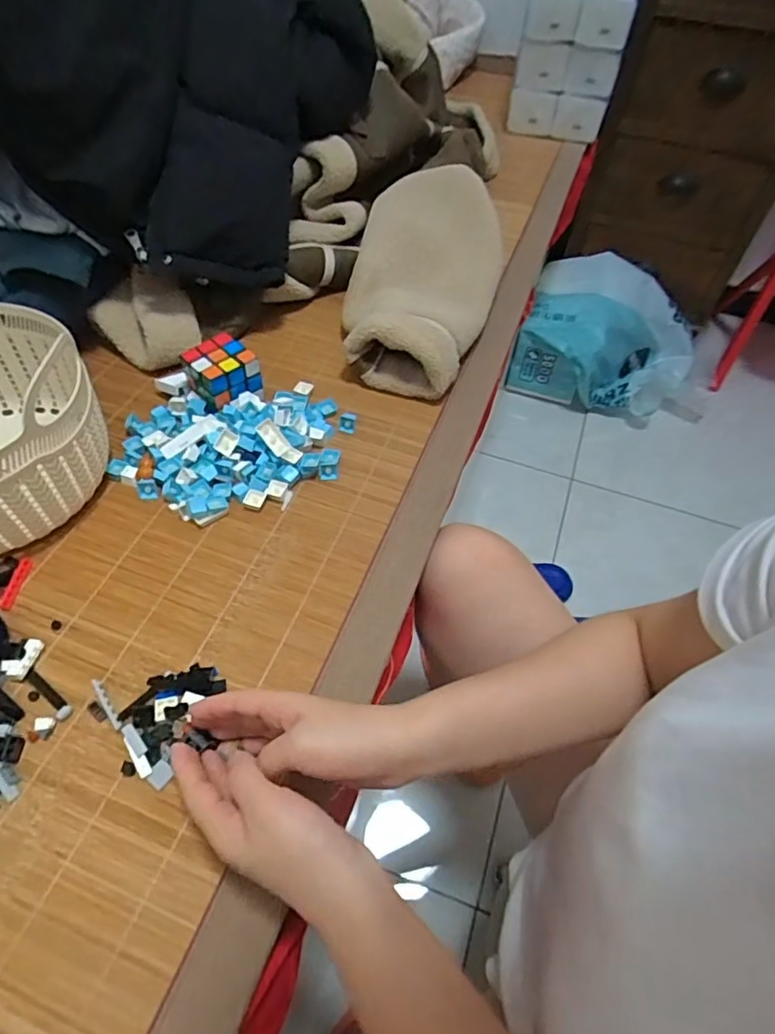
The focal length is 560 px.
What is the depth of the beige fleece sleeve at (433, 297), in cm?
71.8
